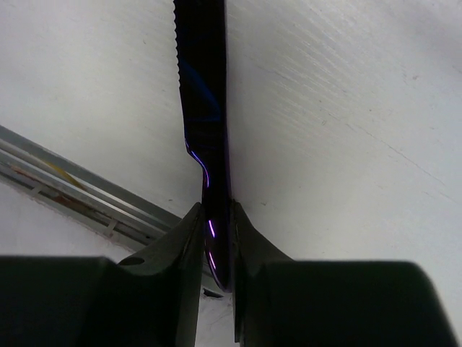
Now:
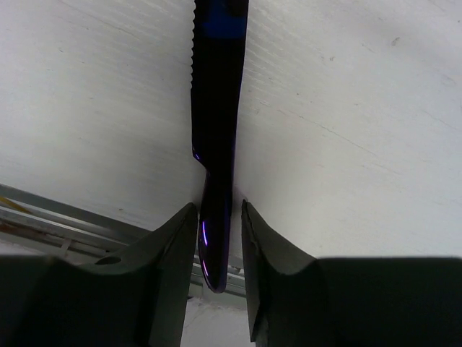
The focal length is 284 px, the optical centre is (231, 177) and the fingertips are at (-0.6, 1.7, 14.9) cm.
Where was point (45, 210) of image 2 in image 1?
[98, 188]
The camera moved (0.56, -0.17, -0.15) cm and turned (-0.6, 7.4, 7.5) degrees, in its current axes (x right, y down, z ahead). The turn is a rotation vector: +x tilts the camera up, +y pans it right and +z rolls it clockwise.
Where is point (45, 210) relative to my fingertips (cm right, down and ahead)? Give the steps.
Match in image 1: (98, 188)
Lens distortion: small
Corrected for the turn = (98, 188) rotated by (0.6, -7.4, -7.5) degrees = (53, 207)
Parallax in x = 53 - 45 = 8 px, too small to triangulate
Depth: about 14.3 cm
Right of the camera = (x - centre x) * depth / focal length = (45 - 231) * 14.3 / 284 = -9.4 cm
Down from the camera = (y - centre y) * depth / focal length = (210 - 177) * 14.3 / 284 = 1.7 cm
From the fingertips = (right, down, depth) - fingertips = (-9.4, 1.7, 14.3) - (-0.6, 1.7, 14.9) = (-8.8, 0.0, -0.6) cm
Is that point where the fingertips would close? no
